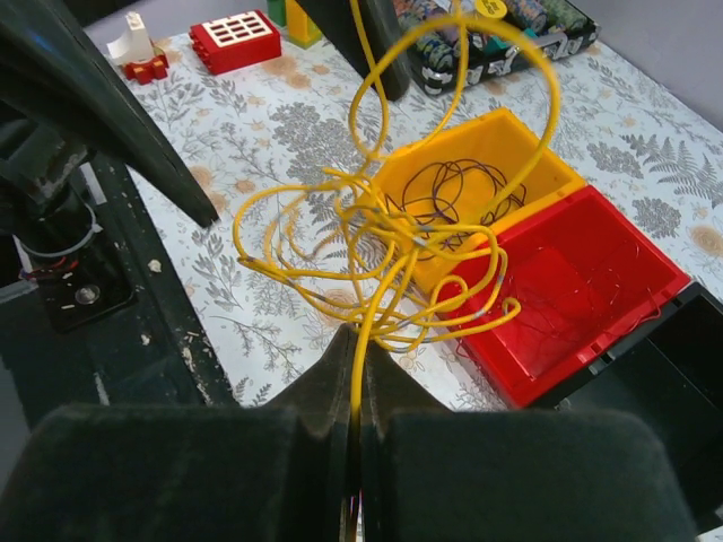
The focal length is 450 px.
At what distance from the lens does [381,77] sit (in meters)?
0.13

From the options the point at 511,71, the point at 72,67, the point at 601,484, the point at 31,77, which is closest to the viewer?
the point at 601,484

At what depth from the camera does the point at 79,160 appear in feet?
1.17

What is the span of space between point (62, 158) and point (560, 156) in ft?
1.71

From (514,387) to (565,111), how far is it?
1.372 ft

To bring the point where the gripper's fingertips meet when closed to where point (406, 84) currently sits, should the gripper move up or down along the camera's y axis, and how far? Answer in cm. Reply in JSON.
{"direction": "up", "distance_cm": 7.7}

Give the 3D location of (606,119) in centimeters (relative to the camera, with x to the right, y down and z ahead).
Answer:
(32.6, -21.0, 58.7)

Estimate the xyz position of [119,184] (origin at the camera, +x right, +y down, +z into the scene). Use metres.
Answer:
(-0.257, -0.097, 0.466)

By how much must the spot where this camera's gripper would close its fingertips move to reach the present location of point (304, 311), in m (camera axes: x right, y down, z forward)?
(-0.051, 0.013, 0.259)

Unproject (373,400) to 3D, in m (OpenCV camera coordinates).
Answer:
(0.002, 0.023, 0.082)

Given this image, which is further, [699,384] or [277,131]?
[277,131]

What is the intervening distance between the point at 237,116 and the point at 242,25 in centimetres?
13.8

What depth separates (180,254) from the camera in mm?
426

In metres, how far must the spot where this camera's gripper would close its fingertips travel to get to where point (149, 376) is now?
0.29

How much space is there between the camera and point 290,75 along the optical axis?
1.890 ft

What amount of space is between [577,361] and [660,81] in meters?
0.54

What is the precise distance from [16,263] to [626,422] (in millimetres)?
528

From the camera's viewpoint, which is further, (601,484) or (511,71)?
(511,71)

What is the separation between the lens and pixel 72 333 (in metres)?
0.38

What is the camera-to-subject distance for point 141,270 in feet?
1.39

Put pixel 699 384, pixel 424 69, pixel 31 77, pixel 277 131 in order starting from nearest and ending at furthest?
pixel 31 77 → pixel 699 384 → pixel 277 131 → pixel 424 69

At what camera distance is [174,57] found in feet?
1.89

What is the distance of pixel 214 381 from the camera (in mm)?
376

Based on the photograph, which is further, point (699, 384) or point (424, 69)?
point (424, 69)

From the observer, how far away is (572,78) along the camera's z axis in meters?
0.63

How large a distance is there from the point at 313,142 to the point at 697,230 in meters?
0.45

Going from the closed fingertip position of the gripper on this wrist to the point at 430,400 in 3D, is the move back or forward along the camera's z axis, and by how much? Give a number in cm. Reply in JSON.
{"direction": "back", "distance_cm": 6.7}
